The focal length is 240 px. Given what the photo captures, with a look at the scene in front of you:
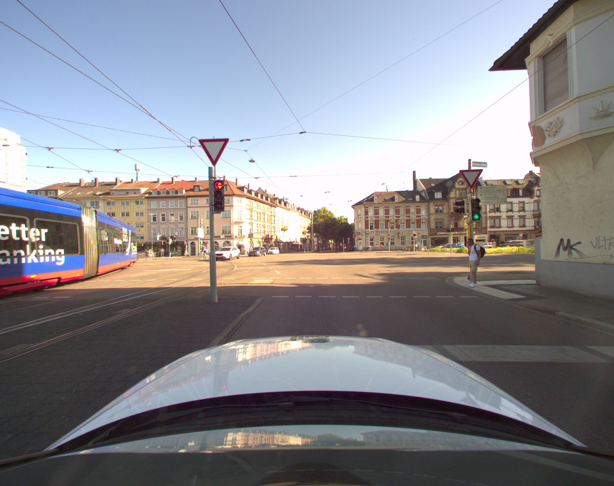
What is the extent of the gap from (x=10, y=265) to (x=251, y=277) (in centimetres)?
733

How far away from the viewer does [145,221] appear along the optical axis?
58.4 metres

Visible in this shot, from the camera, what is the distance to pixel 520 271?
11510 mm

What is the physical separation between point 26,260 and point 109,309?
4.74m

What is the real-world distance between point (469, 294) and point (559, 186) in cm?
397

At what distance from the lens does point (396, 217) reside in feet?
188

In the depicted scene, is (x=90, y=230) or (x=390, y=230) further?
(x=390, y=230)

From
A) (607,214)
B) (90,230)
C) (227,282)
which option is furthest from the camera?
(90,230)

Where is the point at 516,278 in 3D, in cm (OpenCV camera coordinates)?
(800, 135, 922)

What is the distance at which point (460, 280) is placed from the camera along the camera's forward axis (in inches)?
379

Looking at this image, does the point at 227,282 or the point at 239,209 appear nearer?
the point at 227,282

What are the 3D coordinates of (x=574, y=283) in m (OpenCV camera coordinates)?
(7.30, 1.09, 6.61)

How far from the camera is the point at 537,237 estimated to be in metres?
7.72

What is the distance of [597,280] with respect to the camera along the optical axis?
6.08 metres

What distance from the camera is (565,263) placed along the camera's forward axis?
269 inches

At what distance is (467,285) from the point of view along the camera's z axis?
862 centimetres

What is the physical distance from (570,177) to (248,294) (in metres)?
9.70

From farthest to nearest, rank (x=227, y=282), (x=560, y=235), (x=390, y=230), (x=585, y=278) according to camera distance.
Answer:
(x=390, y=230) → (x=227, y=282) → (x=560, y=235) → (x=585, y=278)

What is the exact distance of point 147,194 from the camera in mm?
58805

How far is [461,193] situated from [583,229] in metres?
59.1

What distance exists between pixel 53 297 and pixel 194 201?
184ft

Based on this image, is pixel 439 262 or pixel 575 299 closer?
pixel 575 299

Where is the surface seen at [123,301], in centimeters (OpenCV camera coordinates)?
(-510, 158, 664)
